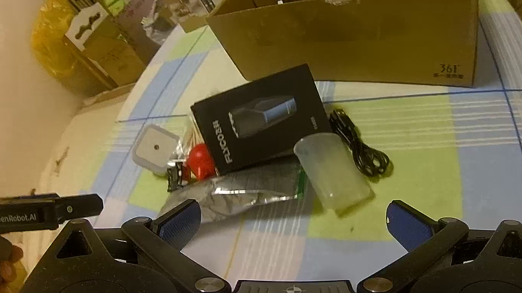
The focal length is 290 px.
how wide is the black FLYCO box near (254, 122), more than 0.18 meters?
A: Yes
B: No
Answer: B
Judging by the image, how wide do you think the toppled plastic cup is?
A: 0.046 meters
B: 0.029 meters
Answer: A
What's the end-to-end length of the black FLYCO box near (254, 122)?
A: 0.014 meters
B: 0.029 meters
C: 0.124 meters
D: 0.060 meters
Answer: C
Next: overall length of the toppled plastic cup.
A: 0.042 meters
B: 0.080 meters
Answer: B
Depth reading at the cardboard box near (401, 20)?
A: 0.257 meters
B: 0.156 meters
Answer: A
